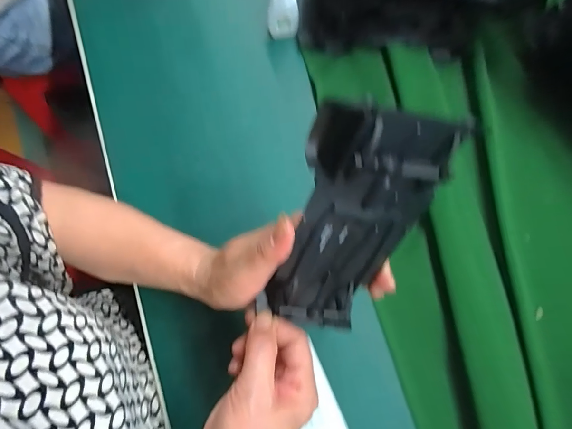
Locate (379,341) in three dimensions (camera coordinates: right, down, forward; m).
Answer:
(0.095, 0.129, 0.348)

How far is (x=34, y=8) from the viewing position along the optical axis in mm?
594

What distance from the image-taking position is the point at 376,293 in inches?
9.35

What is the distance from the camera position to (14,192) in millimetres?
274

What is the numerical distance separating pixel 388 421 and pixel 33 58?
822 mm

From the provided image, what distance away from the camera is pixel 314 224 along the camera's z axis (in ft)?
0.629

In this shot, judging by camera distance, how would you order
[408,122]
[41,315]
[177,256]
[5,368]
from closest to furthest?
[408,122] < [5,368] < [41,315] < [177,256]

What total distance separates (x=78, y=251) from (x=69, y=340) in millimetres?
97

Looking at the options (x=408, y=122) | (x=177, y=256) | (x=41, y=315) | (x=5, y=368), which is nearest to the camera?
(x=408, y=122)

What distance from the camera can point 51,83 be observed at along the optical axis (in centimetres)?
78.8

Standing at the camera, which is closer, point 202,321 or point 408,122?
point 408,122

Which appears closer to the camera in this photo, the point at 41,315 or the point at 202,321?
the point at 41,315

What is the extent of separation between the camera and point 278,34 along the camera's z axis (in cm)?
41.8

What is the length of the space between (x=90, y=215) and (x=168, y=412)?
192 millimetres

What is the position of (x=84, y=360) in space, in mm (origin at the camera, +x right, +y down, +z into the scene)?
(-133, 97, 226)

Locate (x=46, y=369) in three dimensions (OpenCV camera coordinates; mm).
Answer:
(-146, 95, 209)

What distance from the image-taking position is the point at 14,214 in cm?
27.2

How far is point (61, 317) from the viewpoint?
0.230 meters

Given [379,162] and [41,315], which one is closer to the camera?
[379,162]

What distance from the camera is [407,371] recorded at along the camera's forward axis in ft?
1.087

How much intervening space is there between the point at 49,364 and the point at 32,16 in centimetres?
65.6

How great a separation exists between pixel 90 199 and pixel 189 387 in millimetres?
198

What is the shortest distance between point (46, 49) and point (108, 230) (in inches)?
22.20
